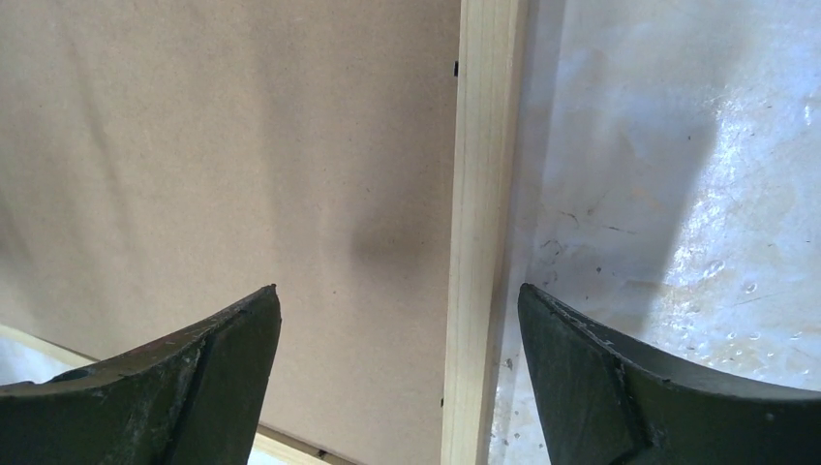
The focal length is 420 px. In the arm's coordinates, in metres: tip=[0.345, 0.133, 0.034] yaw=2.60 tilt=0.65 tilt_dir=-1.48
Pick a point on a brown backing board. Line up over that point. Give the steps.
Brown backing board: pixel (227, 130)
Going straight down, the gripper lands at: (417, 275)
Error right in the picture ≈ -0.086 m
Error up in the picture ≈ 0.051 m
Picture right, in the arm's axes = (cos(yaw), sin(yaw)) = (cos(2.60), sin(2.60)) = (-0.857, 0.516)
Picture up, in the arm's axes = (-sin(yaw), cos(yaw)) = (-0.516, -0.857)
Move = error right × picture right + error up × picture up = -0.086 × (-0.857, 0.516) + 0.051 × (-0.516, -0.857) = (0.047, -0.088) m
Goal = tip + move = (0.345, 0.133) + (0.047, -0.088) = (0.392, 0.045) m
Distance to move = √(0.047² + (-0.088)²) = 0.100 m
Lined up already (within 0.02 m)? 0.100 ≥ 0.02, so no
